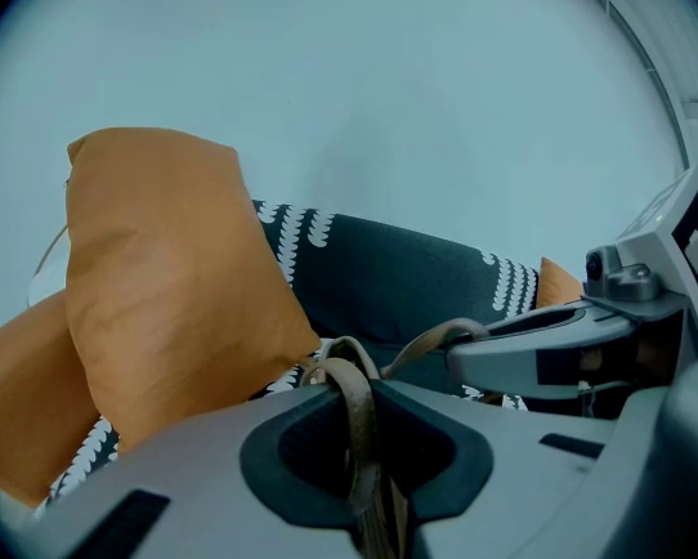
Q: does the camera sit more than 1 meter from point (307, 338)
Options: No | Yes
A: No
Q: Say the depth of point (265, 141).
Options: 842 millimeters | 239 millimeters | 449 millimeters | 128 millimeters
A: 449 millimeters
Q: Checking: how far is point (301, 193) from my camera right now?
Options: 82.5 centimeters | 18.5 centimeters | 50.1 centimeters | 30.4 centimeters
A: 50.1 centimeters
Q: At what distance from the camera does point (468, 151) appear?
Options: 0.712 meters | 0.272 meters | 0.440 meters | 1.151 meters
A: 0.440 meters
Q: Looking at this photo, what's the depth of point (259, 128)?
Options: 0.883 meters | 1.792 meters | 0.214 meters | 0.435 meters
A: 0.435 meters
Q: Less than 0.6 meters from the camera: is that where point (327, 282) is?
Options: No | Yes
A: Yes
